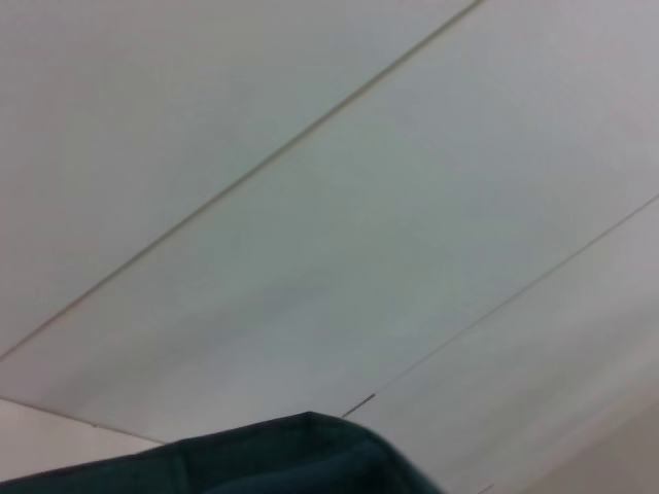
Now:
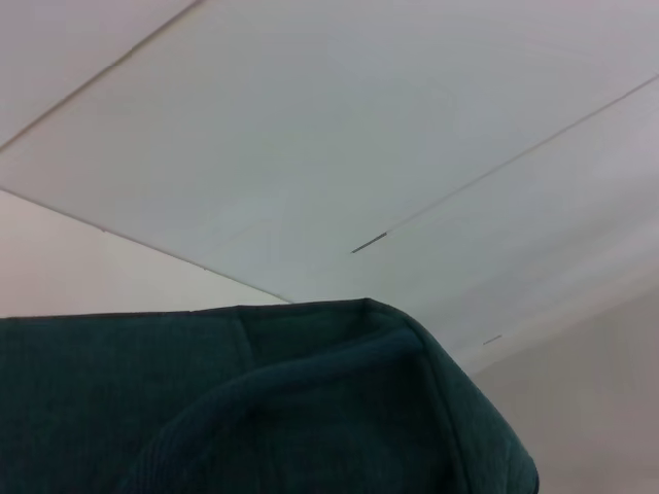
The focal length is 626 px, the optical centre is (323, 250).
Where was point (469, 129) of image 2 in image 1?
[446, 291]
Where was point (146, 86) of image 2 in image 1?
[148, 286]
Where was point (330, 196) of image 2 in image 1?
[320, 365]
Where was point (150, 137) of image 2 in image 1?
[149, 330]
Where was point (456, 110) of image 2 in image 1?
[434, 276]
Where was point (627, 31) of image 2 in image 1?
[578, 196]
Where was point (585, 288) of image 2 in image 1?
[570, 427]
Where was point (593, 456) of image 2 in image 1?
out of view
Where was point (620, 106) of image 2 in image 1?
[580, 258]
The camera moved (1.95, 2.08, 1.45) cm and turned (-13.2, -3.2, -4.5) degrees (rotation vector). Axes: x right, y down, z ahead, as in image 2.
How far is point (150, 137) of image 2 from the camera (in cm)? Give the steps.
Same point in image 1: (149, 330)
Lens distortion: small
Corrected for the turn = (149, 330) rotated by (13.2, 3.2, 4.5) degrees = (186, 173)
Disparity in x = 186 - 150 = 36 px
Pixels from centre = 186 - 323 = -137 px
Depth = (focal length * move right - pixels from centre * move ahead) / disparity = (626 * 1.95 - (-137) * 1.45) / 36 = (1220.7 - (-198.65)) / 36 = 1419.35 / 36 = 39.4 cm
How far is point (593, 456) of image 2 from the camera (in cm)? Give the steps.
Same point in image 1: out of view, so can't triangulate
Estimated depth ≈ 144.7 cm
